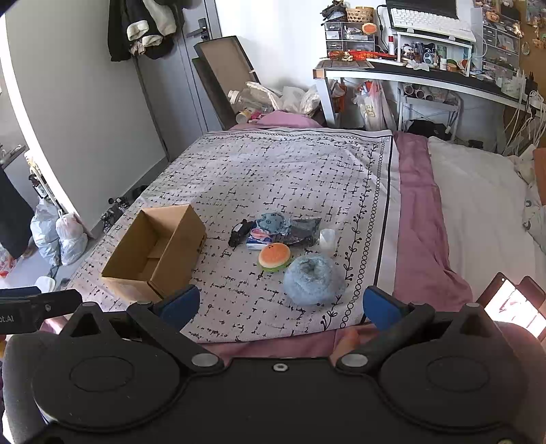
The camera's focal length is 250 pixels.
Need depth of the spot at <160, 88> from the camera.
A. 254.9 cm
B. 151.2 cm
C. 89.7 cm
B. 151.2 cm
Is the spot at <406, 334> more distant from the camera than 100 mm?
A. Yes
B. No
B. No
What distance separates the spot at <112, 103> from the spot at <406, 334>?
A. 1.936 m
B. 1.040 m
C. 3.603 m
A. 1.936 m
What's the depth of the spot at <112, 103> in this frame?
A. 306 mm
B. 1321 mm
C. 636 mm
B. 1321 mm
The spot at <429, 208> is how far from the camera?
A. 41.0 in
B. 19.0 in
B. 19.0 in
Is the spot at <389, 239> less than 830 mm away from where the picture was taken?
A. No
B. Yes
B. Yes
